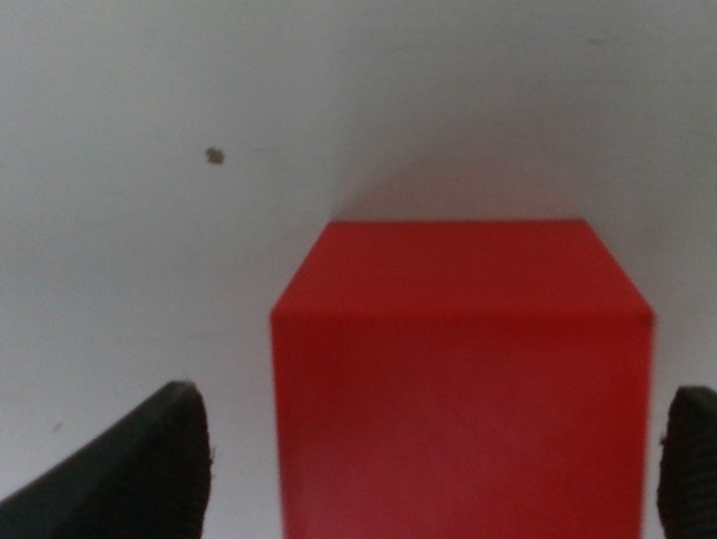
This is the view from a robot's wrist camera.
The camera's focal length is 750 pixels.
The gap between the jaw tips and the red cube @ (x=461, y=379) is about 0.024 meters.
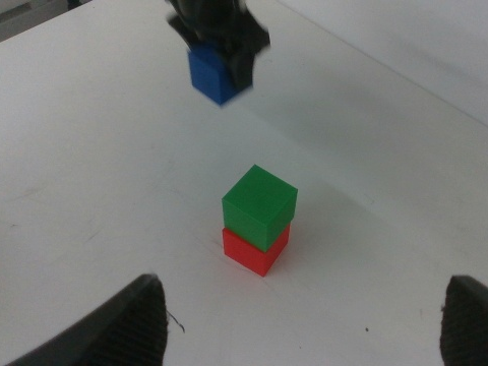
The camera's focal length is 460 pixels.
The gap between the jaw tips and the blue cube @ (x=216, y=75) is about 0.374 meters.
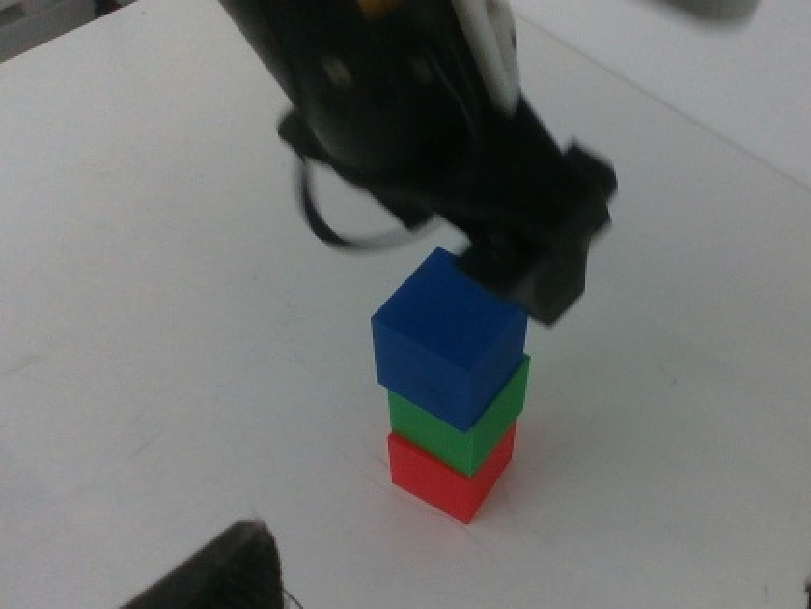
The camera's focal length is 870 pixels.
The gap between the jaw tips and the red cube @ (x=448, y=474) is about 0.326 meters.
